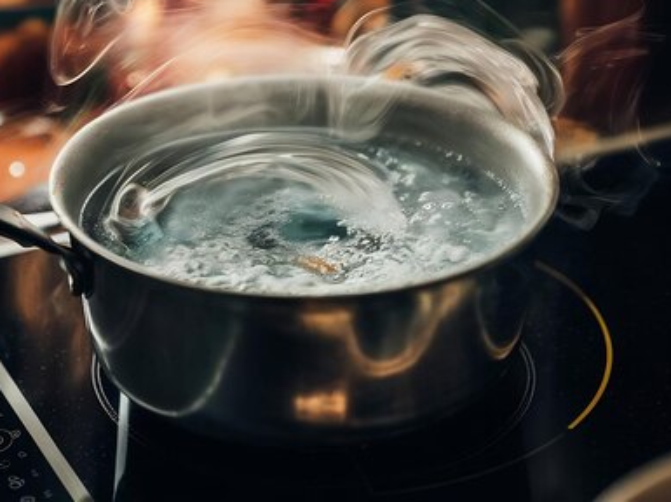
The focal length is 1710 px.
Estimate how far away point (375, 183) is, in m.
0.75
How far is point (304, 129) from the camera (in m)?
0.80
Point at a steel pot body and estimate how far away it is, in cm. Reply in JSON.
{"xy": [288, 332], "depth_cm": 62.9}
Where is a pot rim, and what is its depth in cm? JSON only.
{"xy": [291, 297], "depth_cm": 61.9}
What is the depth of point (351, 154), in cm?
78.1
